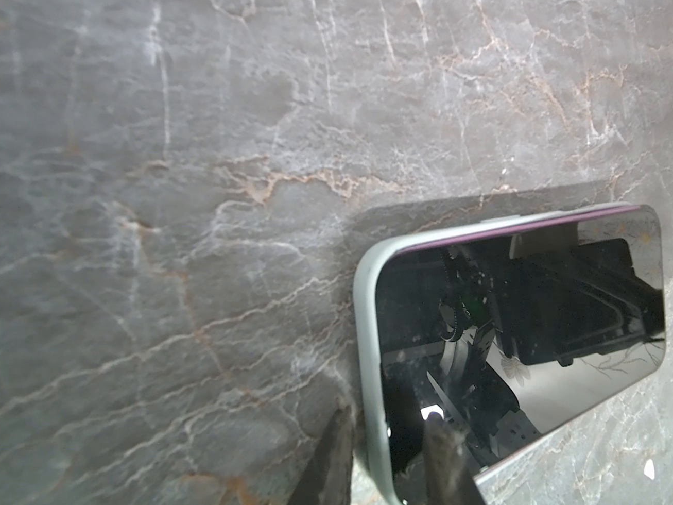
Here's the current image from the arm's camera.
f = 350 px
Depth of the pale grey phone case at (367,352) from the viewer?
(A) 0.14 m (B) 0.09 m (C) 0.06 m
B
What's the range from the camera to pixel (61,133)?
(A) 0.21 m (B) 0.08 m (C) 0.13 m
B
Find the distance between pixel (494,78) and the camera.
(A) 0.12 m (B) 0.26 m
A
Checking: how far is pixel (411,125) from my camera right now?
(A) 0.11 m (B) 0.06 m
A
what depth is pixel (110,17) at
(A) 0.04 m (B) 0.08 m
B
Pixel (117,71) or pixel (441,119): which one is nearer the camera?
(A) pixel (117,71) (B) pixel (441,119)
A
